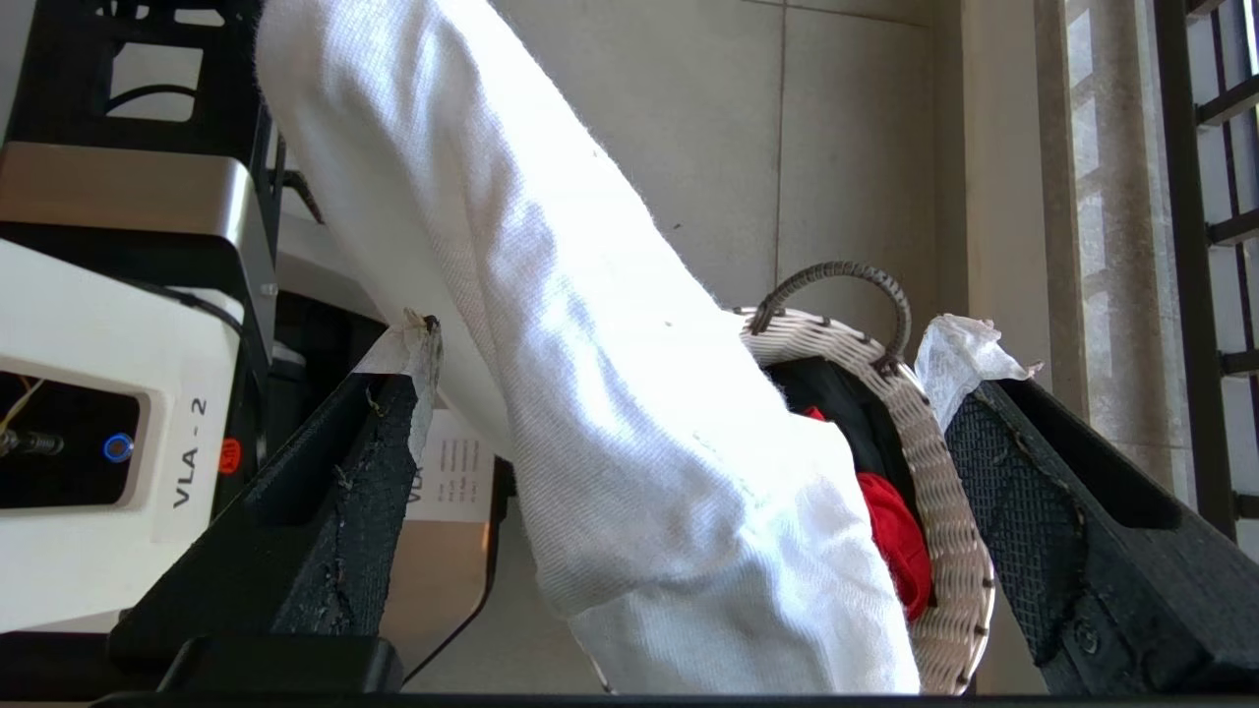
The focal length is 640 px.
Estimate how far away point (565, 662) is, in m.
0.80
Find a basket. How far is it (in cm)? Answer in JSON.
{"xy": [789, 335], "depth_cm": 59.3}
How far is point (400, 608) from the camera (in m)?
0.56
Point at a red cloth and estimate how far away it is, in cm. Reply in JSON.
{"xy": [898, 534], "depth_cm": 55.6}
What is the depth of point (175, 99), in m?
0.43
